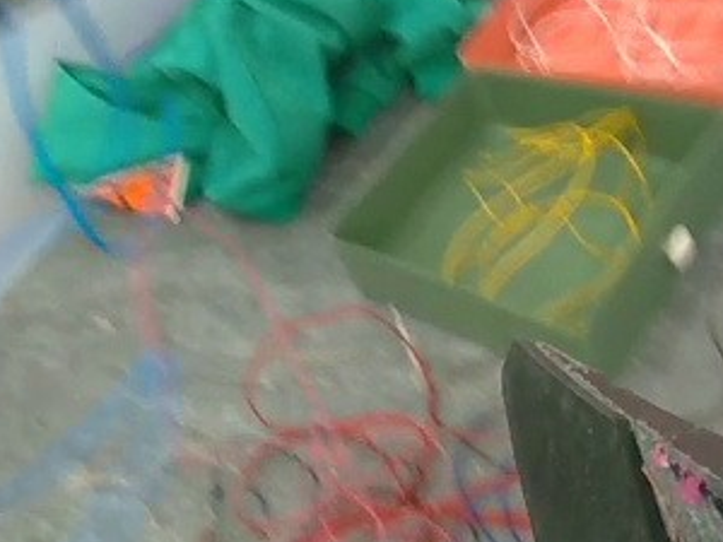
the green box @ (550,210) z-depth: 66 cm
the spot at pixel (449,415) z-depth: 58 cm
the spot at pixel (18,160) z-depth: 87 cm
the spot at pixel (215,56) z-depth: 69 cm
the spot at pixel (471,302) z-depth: 56 cm
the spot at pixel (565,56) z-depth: 75 cm
